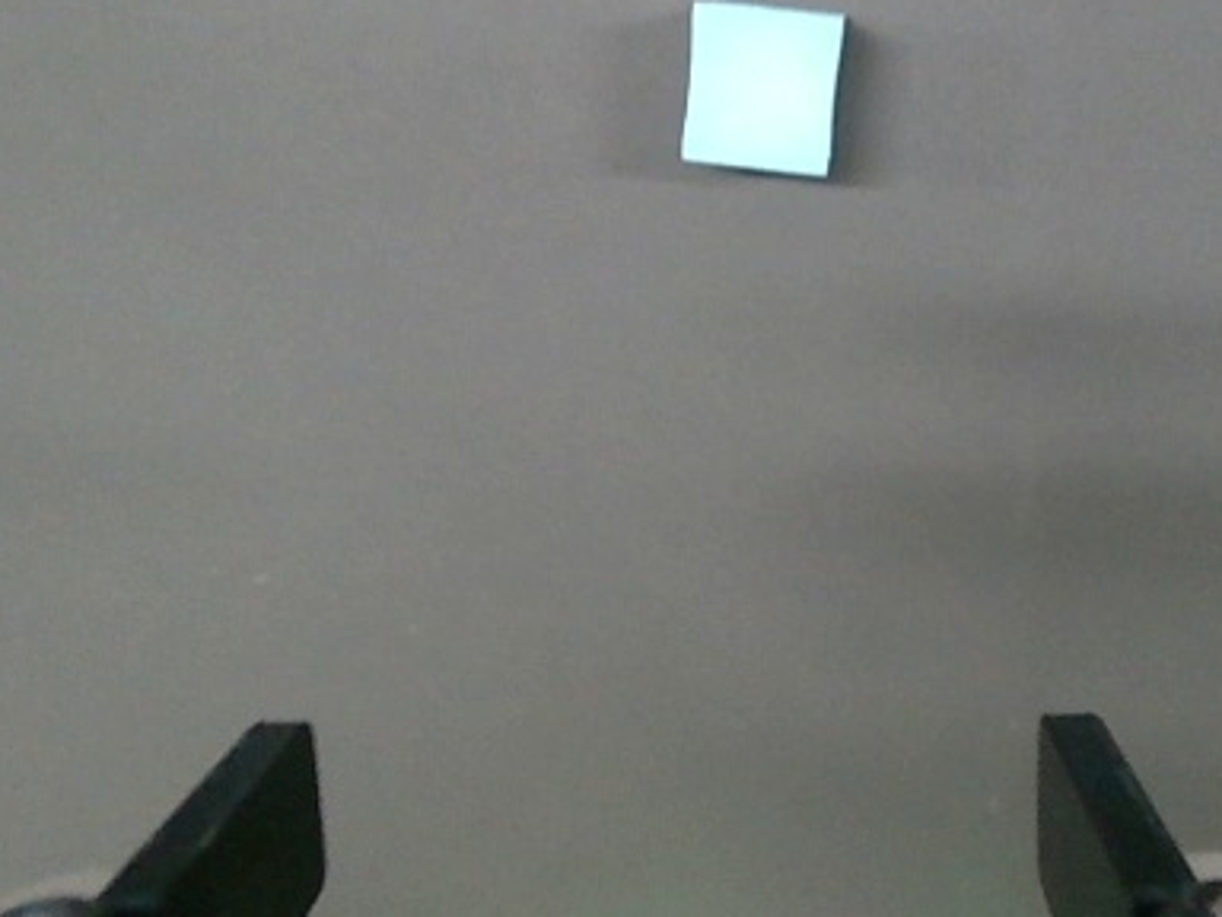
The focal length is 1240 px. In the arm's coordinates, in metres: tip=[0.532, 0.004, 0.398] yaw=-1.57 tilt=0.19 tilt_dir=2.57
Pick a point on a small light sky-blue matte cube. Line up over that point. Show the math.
Small light sky-blue matte cube: at (762, 65)
Going straight down, the gripper lands at: (829, 253)
Offset right in the image ~ -0.024 m
Offset up in the image ~ 0.085 m
Image right, in the arm's axes = (cos(yaw), sin(yaw)) = (cos(-1.57), sin(-1.57)) = (0.001, -1.000)
Image up, in the arm's axes = (-sin(yaw), cos(yaw)) = (1.000, 0.001)
Move = offset right * image right + offset up * image up = -0.024 * (0.001, -1.000) + 0.085 * (1.000, 0.001) = (0.085, 0.024) m
Goal = tip + move = (0.532, 0.004) + (0.085, 0.024) = (0.617, 0.028) m
Length of the move = sqrt(0.085**2 + 0.024**2) = 0.088 m
Already lined up (within 0.02 m)? 0.088 >= 0.02, so no
